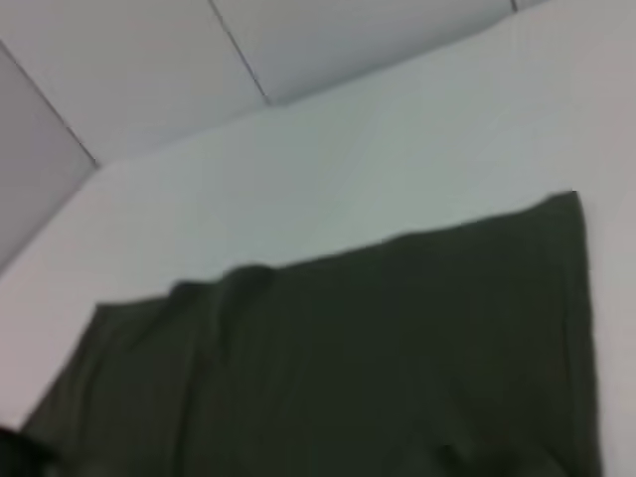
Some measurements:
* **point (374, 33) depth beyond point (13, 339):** 0.12 m
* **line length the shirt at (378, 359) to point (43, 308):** 0.53 m
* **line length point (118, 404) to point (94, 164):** 0.76 m
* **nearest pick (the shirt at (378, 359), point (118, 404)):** the shirt at (378, 359)
